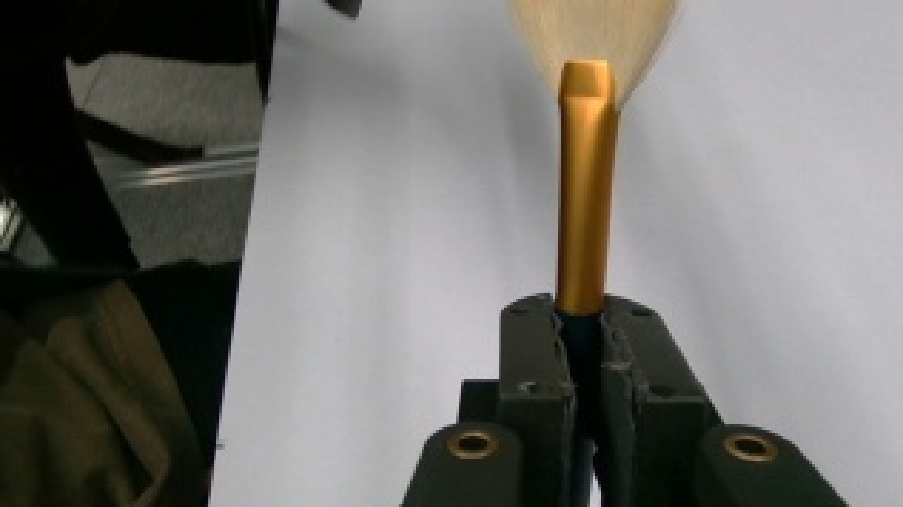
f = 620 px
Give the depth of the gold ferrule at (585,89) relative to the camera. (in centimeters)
8.3 cm
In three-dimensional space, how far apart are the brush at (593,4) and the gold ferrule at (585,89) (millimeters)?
12 mm
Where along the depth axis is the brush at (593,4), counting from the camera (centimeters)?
8.4 cm
